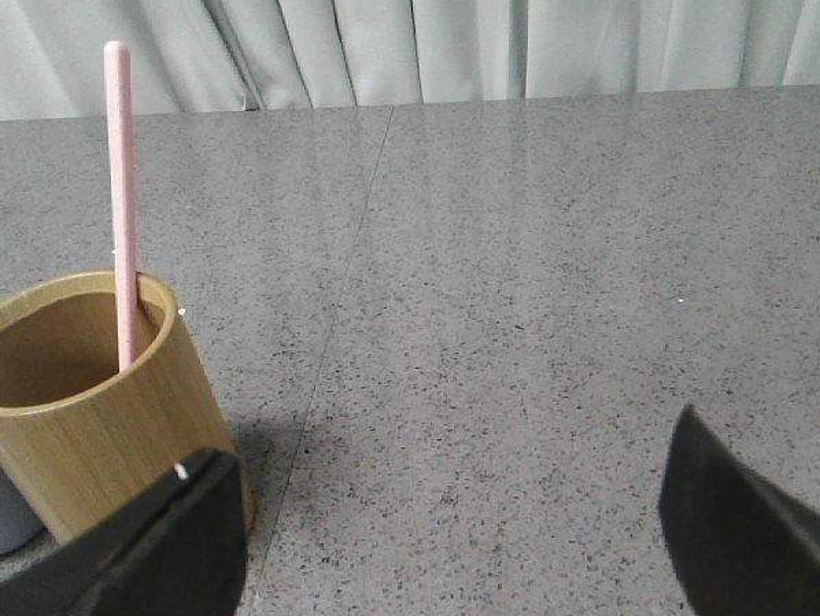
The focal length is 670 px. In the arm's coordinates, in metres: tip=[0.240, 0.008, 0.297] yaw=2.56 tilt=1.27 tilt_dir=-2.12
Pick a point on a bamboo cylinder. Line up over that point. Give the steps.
Bamboo cylinder: pixel (89, 431)
Where the gripper would land: below the image
Offset right in the image ≈ -0.130 m
Offset up in the image ≈ 0.085 m
Image right, in the arm's axes = (cos(yaw), sin(yaw)) = (cos(2.56), sin(2.56)) = (-0.836, 0.549)
Image up, in the arm's axes = (-sin(yaw), cos(yaw)) = (-0.549, -0.836)
Move = offset right * image right + offset up * image up = -0.130 * (-0.836, 0.549) + 0.085 * (-0.549, -0.836) = (0.062, -0.142) m
Target = tip + move = (0.240, 0.008) + (0.062, -0.142) = (0.302, -0.134) m
Length of the move = sqrt(0.062^2 + (-0.142)^2) = 0.155 m
Lined up already (within 0.02 m)? 0.155 >= 0.02, so no
